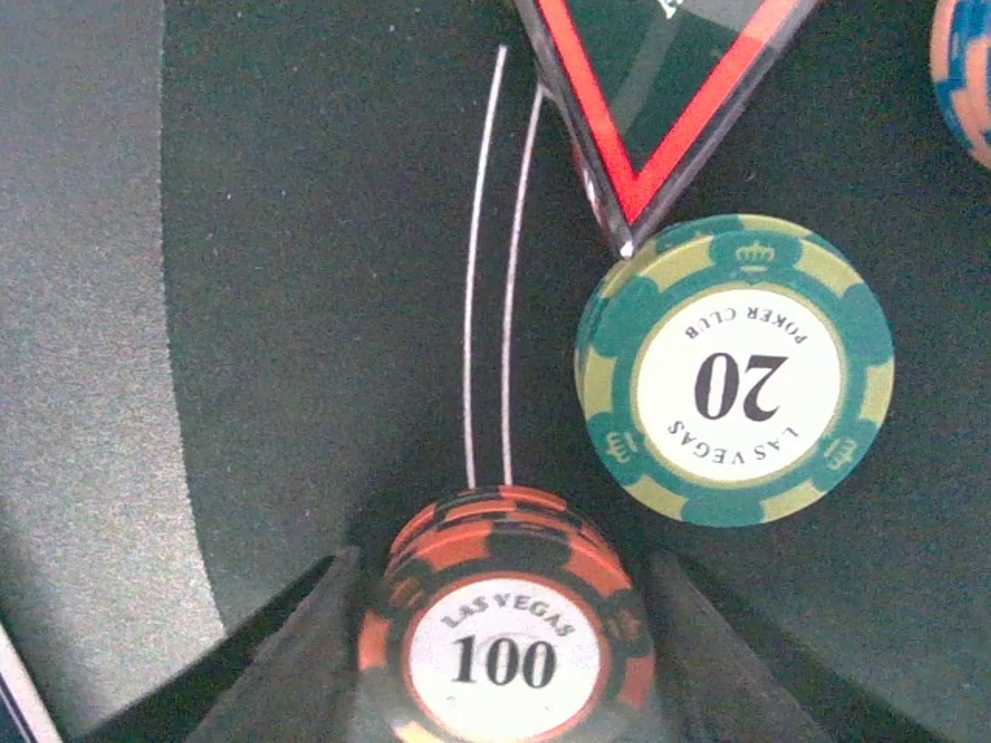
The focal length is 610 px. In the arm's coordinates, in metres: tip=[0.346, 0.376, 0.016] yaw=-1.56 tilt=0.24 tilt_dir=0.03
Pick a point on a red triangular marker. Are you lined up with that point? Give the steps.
Red triangular marker: pixel (666, 109)
Spot straight below the gripper: (506, 584)
Error right in the image: about 0.019 m
Error up in the image: about 0.068 m
Image right, in the arm's axes = (cos(yaw), sin(yaw)) = (cos(-1.56), sin(-1.56)) = (0.011, -1.000)
Image up, in the arm's axes = (-sin(yaw), cos(yaw)) = (1.000, 0.011)
Move = error right * image right + error up * image up = 0.019 * (0.011, -1.000) + 0.068 * (1.000, 0.011) = (0.068, -0.018) m
Goal = tip + move = (0.346, 0.376) + (0.068, -0.018) = (0.414, 0.358) m
Length of the move = sqrt(0.068^2 + (-0.018)^2) = 0.070 m
Lined up (within 0.02 m)? 0.070 >= 0.02, so no
